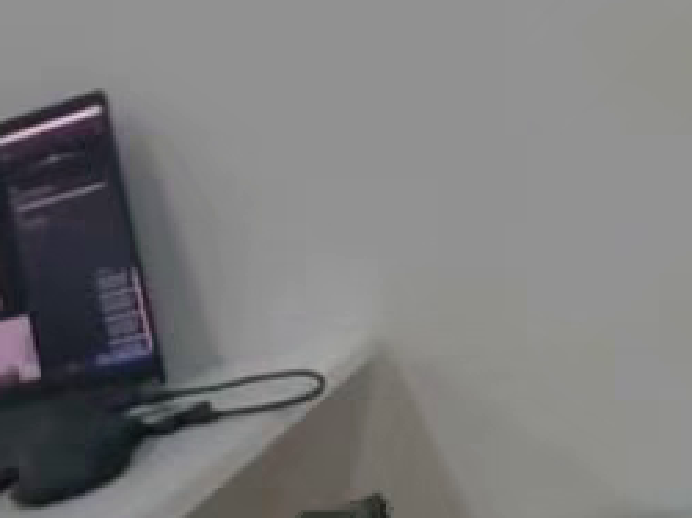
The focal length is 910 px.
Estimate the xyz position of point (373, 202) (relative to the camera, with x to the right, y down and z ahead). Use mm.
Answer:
(25, -46, 755)

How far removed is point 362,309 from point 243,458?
0.732 ft

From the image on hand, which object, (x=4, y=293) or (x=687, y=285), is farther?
(x=4, y=293)

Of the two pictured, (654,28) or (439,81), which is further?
(439,81)

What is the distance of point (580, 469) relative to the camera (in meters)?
0.723

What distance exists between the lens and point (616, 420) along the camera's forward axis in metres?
0.703

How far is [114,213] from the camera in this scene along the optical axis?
2.696 ft

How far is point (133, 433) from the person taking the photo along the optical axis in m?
0.634

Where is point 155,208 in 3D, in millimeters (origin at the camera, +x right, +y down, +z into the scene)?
(-159, -43, 838)

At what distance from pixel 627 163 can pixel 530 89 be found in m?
0.093

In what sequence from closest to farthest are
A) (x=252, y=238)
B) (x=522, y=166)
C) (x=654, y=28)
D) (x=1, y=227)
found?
1. (x=654, y=28)
2. (x=522, y=166)
3. (x=252, y=238)
4. (x=1, y=227)

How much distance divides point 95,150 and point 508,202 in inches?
14.00

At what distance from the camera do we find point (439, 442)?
0.770 m

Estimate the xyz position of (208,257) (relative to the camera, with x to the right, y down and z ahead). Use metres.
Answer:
(-0.114, 0.000, 0.825)

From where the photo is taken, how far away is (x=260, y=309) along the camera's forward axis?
2.673 feet

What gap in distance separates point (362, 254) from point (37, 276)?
0.292m

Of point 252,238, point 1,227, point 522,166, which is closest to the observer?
point 522,166

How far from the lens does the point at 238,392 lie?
0.695 m

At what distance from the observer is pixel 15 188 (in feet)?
2.817

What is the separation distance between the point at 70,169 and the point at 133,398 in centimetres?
20.9

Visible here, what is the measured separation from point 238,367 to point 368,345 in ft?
0.379

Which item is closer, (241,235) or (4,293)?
(241,235)

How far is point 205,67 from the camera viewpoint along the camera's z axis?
0.793 m
